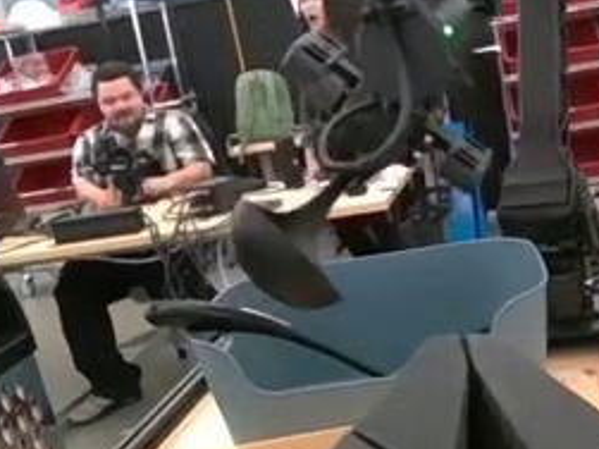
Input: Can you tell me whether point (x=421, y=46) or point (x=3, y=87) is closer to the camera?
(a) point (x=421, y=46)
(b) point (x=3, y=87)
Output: a
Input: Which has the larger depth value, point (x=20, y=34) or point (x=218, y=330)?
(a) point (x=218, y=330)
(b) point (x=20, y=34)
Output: b
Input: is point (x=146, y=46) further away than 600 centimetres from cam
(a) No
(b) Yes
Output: a
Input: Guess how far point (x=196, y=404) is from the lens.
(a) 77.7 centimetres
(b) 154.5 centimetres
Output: a
